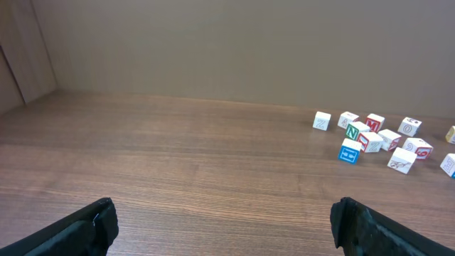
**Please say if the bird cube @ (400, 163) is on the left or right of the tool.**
Right

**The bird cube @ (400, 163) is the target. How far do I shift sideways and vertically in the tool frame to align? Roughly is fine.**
30 centimetres right, 16 centimetres down

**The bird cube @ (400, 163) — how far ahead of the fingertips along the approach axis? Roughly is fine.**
26 centimetres

